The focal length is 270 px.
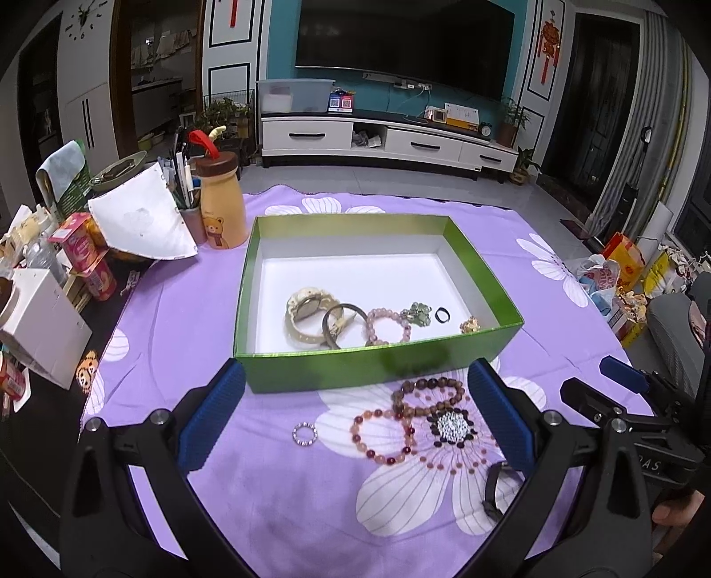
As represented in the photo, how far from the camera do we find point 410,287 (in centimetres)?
36.6

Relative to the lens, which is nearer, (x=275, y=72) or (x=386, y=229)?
(x=386, y=229)

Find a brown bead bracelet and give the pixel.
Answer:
(427, 391)

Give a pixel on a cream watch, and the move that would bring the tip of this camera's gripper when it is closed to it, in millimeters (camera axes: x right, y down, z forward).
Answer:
(307, 311), offset (-53, -2, 170)

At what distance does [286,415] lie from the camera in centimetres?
22.6

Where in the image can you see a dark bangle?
[341, 325]

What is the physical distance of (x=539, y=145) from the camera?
80.75 inches

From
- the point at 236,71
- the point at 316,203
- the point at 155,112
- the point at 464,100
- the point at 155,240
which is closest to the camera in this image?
the point at 155,240

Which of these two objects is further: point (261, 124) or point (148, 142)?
point (148, 142)

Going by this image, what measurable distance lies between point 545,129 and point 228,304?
3.04 metres

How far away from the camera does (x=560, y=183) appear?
82.89 inches

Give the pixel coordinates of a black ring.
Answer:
(442, 314)

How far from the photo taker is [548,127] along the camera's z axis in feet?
6.24

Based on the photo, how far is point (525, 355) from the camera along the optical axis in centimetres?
29.9

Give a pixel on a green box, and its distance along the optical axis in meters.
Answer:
(378,366), 0.232 meters

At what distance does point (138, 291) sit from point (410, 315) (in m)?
0.38

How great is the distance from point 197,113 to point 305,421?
222.6 centimetres

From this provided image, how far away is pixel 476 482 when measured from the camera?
0.19 m

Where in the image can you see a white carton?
(44, 325)

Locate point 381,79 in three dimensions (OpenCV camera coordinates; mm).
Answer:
(196, -1508, 1625)

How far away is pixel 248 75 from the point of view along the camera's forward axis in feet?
4.68

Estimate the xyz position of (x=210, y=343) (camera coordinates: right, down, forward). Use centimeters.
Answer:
(-16.1, 6.9, 26.8)

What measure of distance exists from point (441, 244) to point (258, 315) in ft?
0.93
